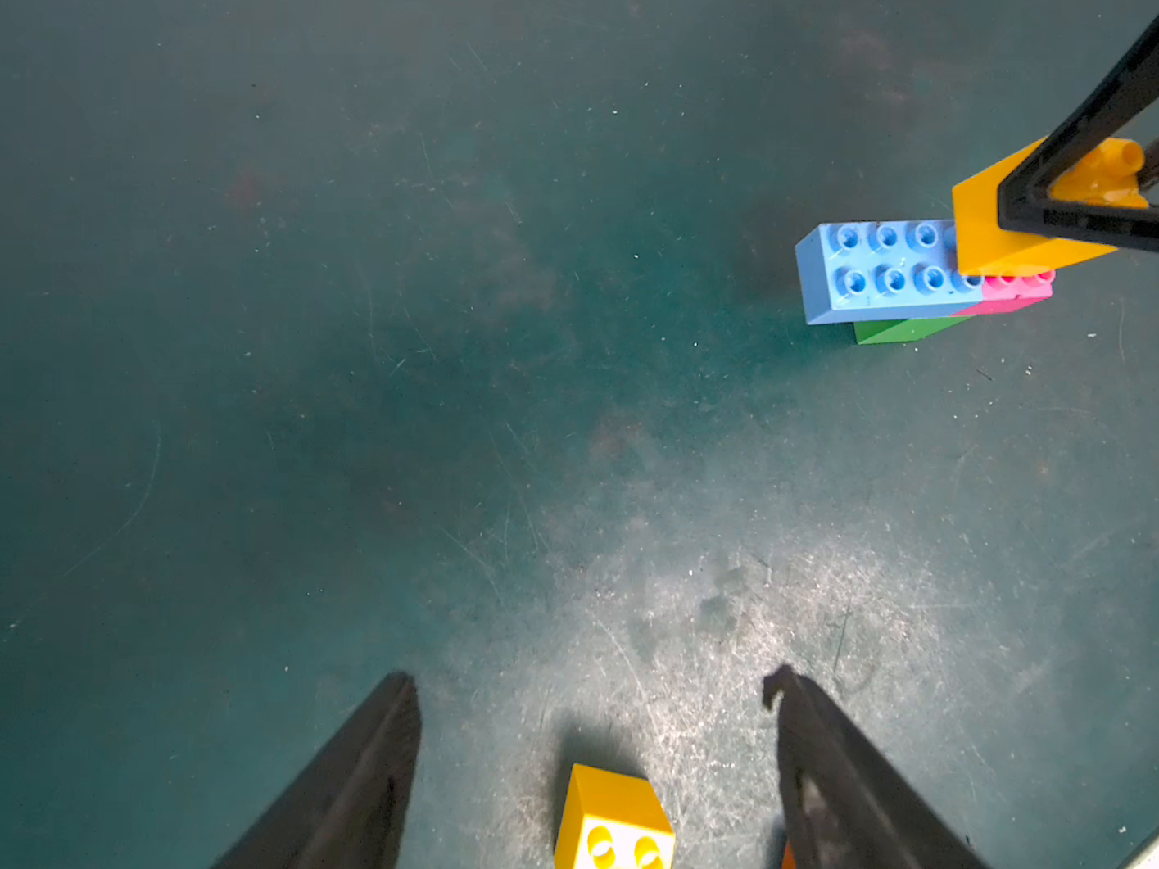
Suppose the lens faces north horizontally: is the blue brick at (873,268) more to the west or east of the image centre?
east
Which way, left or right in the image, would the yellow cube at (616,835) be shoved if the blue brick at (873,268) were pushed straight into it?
left
